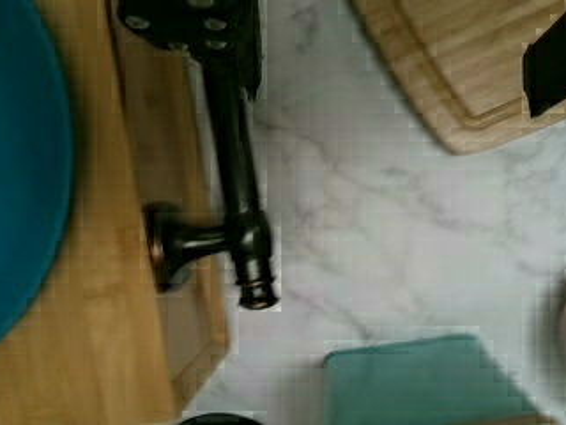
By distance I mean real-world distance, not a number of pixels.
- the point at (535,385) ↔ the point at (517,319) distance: 47 mm.
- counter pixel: (395,231)
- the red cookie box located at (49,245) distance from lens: Not visible.
